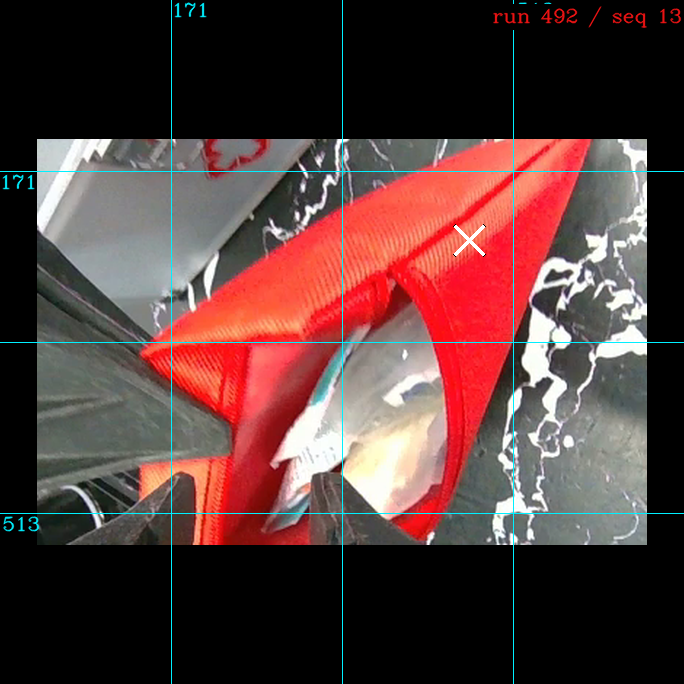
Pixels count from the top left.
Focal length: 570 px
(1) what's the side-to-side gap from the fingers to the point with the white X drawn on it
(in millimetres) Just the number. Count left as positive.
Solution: -51
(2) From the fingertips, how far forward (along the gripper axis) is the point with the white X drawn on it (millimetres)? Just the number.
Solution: 31
